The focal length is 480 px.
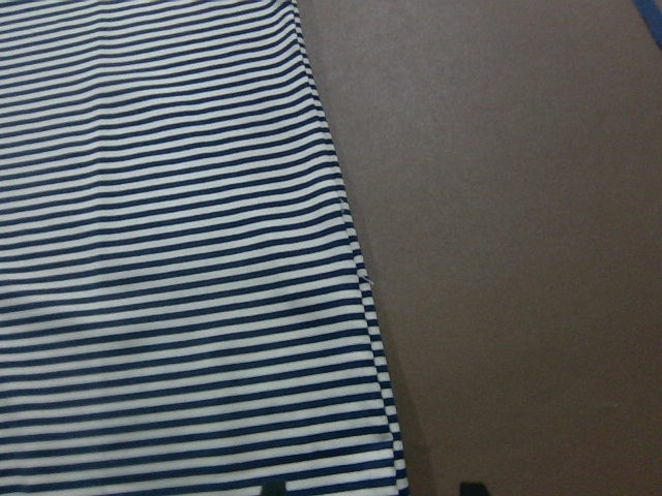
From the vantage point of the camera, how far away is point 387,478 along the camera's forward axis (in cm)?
17.7

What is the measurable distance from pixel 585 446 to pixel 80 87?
0.290m

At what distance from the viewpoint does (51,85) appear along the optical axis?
257 mm

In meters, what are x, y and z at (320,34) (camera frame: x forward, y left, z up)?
(0.250, 0.006, 0.111)

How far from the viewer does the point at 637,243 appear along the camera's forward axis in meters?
0.203

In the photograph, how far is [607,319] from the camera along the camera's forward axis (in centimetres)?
19.4

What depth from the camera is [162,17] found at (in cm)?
26.2

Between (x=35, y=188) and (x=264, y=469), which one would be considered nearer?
(x=264, y=469)

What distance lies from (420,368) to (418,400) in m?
0.013

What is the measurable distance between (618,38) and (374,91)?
12.1 cm

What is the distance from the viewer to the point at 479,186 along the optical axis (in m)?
0.217

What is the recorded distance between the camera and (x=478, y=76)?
0.234 meters

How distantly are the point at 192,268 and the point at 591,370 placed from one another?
17.1 centimetres

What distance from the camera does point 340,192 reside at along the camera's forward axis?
0.713 feet

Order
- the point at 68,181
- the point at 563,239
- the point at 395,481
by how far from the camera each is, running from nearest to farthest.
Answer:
the point at 395,481 → the point at 563,239 → the point at 68,181

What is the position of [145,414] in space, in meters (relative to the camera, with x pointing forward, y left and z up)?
(0.197, 0.077, -0.069)

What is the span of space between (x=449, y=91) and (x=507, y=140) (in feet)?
0.122

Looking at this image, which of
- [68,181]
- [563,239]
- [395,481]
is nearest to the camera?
[395,481]

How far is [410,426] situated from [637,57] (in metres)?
0.204

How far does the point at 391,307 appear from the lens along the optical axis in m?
0.204

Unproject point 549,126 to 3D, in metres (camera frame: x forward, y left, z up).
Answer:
(0.223, -0.101, 0.056)

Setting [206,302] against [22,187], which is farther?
[22,187]

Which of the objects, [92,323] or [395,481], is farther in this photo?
[92,323]
